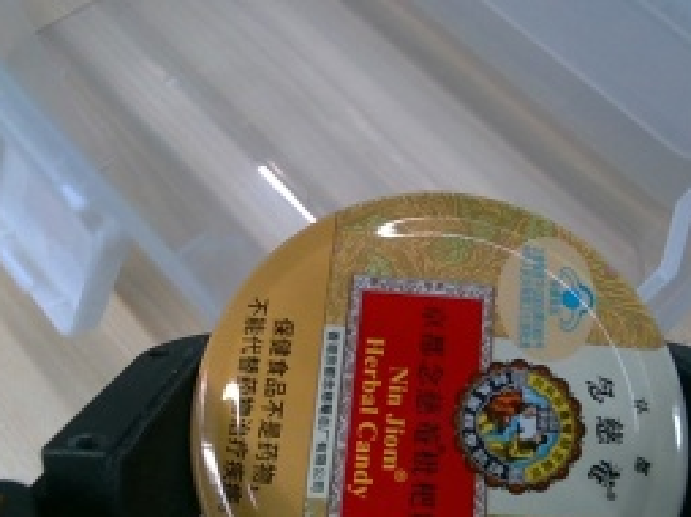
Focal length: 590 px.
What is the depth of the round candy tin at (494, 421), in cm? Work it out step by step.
True size ≈ 5.8 cm
Edges: (194, 421), (681, 421)
Apparent size = 681 - 194 = 487 px
Depth = focal length * true size / apparent size = 590 * 5.8 / 487 = 7.0 cm
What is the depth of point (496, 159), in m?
0.29
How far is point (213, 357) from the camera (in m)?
0.07
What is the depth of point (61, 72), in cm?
30.0
